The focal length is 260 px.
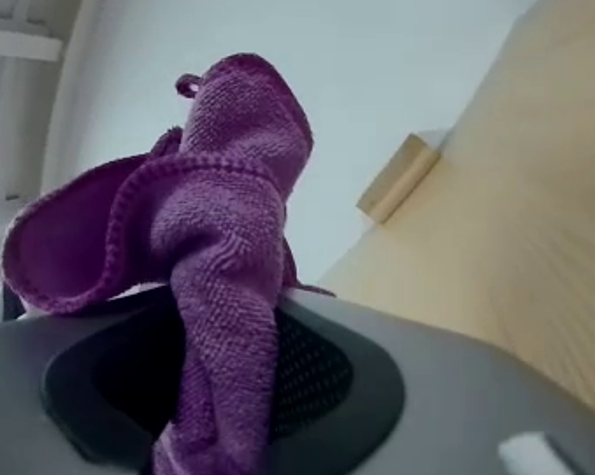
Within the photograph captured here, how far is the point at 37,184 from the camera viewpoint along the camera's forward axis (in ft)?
5.26

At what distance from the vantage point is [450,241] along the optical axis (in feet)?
1.02

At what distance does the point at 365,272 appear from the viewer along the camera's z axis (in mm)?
528

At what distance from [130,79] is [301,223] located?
38.29 inches

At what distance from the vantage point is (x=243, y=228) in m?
0.08

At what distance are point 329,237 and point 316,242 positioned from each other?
0.04 meters

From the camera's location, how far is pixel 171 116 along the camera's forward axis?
0.88 metres

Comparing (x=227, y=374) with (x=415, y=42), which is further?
(x=415, y=42)

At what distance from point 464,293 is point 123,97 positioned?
4.416 feet

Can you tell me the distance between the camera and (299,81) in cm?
68.2

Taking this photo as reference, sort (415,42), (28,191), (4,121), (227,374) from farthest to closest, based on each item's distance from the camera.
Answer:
(28,191), (4,121), (415,42), (227,374)

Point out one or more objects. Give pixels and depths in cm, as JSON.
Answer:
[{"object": "cloth", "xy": [227, 244], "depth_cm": 7.6}]

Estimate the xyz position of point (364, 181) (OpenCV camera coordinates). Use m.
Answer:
(0.187, -0.148, 0.738)

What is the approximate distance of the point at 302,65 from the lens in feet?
2.16

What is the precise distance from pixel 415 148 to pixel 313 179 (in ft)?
1.02

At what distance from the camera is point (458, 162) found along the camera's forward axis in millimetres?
424

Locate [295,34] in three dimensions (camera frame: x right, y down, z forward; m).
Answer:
(0.022, -0.574, 0.625)

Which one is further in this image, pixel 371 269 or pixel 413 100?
pixel 413 100
